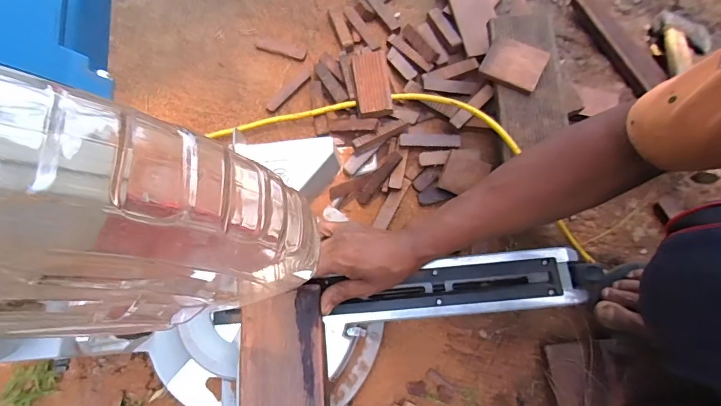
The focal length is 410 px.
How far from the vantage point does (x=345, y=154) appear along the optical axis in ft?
1.957

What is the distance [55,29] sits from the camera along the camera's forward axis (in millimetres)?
186

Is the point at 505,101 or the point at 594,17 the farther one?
the point at 594,17

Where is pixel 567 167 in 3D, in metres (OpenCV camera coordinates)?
(0.197, -0.034, 0.385)

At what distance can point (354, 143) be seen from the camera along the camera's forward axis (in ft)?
1.887

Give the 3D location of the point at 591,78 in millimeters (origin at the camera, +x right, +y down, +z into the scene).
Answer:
(365, -196, 639)

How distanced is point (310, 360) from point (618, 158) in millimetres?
360

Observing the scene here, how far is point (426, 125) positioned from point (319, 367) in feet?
1.267

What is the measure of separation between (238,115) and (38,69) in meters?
0.490

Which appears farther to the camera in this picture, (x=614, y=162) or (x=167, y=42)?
(x=167, y=42)

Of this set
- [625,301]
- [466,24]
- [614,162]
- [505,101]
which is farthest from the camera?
[466,24]

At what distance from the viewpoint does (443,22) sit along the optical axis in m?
0.656

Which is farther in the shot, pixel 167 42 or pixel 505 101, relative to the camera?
pixel 167 42

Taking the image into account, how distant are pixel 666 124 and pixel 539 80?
0.268m

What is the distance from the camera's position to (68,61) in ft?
0.611

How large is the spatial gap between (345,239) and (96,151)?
0.350m

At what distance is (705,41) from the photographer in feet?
2.114

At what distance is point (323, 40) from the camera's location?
2.281 ft

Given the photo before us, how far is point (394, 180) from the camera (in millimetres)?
583

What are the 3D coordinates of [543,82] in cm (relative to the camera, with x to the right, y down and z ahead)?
(25.4, -16.7, 56.2)

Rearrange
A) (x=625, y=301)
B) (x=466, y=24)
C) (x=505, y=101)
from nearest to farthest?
(x=625, y=301), (x=505, y=101), (x=466, y=24)

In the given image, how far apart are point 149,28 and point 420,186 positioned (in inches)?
21.83

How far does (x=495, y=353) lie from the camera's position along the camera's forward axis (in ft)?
1.745
